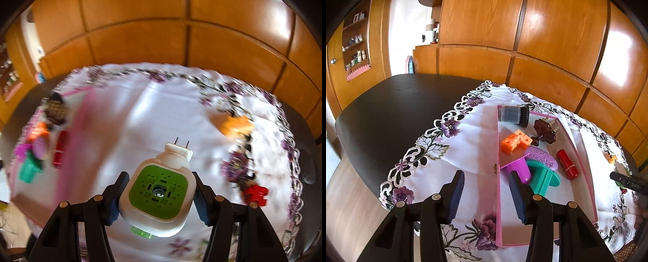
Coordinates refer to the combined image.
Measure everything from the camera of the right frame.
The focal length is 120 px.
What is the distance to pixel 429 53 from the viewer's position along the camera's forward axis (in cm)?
50.2

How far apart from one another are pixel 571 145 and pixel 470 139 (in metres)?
0.241

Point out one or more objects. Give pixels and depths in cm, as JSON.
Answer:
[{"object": "pink tray", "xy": [565, 133], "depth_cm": 27.7}]

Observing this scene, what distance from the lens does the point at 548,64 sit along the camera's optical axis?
0.404 metres

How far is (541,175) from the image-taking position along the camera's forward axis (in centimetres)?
17.2

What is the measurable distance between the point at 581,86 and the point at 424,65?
856 mm

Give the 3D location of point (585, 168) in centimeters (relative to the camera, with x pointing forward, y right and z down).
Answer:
(24.4, 26.6, 7.3)

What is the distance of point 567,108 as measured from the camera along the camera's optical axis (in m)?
0.506

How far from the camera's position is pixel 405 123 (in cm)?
27.1

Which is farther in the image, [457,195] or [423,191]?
[423,191]

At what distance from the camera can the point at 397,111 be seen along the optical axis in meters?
0.307

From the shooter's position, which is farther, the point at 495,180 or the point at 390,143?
the point at 390,143

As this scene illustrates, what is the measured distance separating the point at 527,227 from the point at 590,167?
0.865ft

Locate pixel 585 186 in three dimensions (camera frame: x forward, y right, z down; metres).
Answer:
(0.179, 0.203, 0.091)

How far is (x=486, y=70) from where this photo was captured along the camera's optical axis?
511 mm

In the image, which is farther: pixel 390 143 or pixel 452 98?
pixel 452 98

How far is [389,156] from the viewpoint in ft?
0.650

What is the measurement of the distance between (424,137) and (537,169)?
0.757 ft
